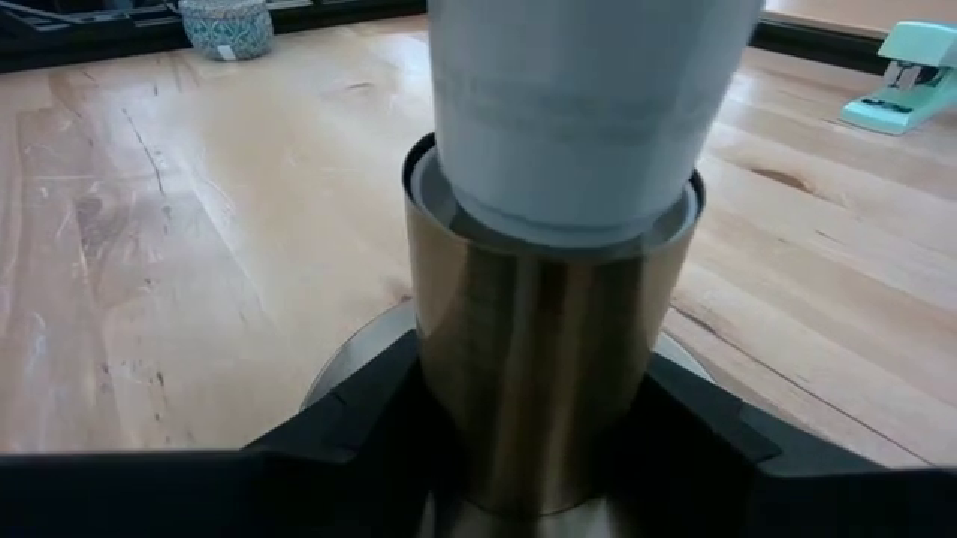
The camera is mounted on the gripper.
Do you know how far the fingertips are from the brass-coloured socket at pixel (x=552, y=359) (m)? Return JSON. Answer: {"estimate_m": 0.047}
